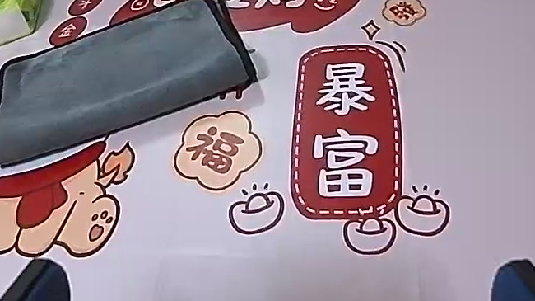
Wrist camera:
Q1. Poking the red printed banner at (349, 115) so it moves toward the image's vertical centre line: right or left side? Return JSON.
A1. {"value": "right"}

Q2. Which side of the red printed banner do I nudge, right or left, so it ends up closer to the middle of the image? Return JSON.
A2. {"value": "right"}

